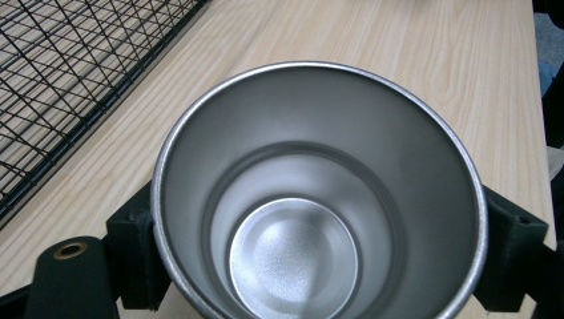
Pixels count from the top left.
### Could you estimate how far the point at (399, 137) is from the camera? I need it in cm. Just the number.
8.3

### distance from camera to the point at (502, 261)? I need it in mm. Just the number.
66

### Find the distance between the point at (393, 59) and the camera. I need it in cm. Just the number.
22.2

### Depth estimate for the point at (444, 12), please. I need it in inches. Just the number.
10.1

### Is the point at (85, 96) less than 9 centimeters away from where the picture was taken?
nope

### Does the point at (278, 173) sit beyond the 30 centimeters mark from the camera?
nope

